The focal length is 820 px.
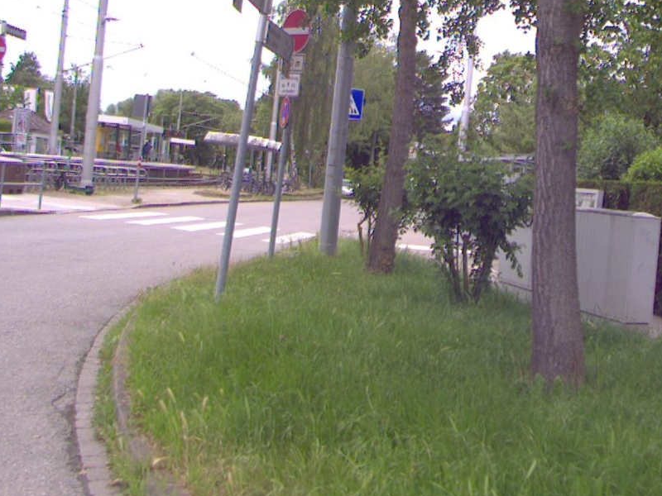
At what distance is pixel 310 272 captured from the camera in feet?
31.4

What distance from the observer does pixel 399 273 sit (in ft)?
35.4

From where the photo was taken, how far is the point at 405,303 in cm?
735

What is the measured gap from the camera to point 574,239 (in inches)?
210

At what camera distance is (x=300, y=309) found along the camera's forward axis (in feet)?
22.6

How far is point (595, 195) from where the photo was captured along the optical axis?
12718mm

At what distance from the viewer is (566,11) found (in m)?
5.27

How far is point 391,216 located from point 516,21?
15.8ft

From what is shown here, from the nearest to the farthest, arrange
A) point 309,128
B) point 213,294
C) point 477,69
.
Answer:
point 213,294
point 477,69
point 309,128

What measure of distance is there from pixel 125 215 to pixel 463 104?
35.4ft

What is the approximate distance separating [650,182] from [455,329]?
26.3ft

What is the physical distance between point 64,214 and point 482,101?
48672 millimetres

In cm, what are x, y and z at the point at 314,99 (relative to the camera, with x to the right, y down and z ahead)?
(-99, -914, 5256)

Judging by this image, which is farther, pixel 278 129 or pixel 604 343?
pixel 278 129

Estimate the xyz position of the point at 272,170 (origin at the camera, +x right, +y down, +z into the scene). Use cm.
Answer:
(-285, -384, 4266)

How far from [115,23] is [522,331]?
20.6 meters

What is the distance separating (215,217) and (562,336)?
19.0 metres

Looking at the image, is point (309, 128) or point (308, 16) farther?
point (309, 128)

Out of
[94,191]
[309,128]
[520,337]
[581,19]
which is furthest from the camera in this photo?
[309,128]

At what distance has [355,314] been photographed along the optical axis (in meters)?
6.48

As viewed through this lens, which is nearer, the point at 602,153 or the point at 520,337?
the point at 520,337

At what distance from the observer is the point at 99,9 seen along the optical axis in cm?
2534

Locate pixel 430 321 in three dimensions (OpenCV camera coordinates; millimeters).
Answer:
(846, 588, 6815)
